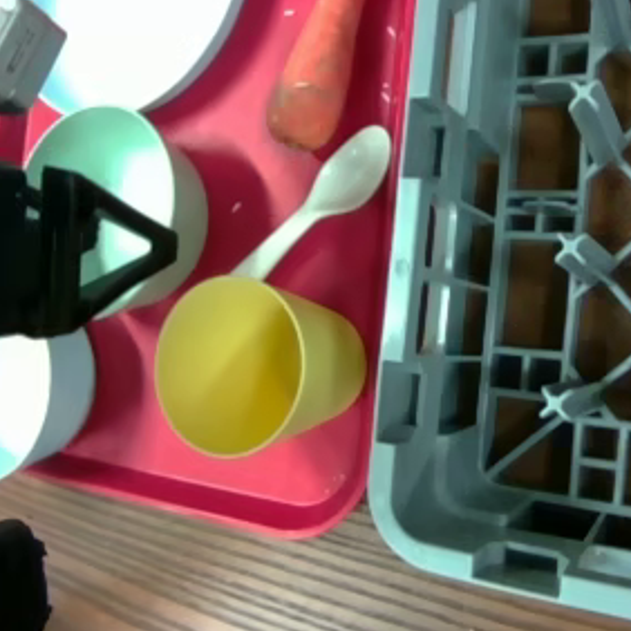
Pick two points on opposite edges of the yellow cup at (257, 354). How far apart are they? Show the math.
Physical size ≈ 8.9 cm
Edges: (159, 395), (344, 320)
Size in the image = √((344 − 159)² + (395 − 320)²) = 200 px
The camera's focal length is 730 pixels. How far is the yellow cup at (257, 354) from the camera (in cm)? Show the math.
Depth = focal length × physical size ÷ size in the image = 730 × 8.9 ÷ 200 = 32.5 cm
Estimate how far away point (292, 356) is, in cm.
36.9
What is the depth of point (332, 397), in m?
0.33
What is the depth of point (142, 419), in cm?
42.7
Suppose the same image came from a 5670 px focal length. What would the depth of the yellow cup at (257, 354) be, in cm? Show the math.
Depth = focal length × physical size ÷ size in the image = 5670 × 8.9 ÷ 200 = 252.3 cm
